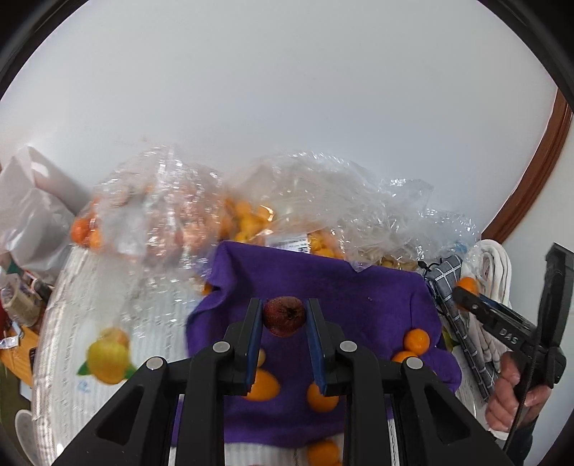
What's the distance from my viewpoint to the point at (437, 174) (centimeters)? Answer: 33
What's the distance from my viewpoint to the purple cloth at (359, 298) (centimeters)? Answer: 30
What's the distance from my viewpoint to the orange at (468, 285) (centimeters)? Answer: 18
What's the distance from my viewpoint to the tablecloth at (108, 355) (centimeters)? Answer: 15
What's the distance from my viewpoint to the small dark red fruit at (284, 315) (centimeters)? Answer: 11
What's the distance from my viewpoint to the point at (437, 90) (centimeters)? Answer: 21
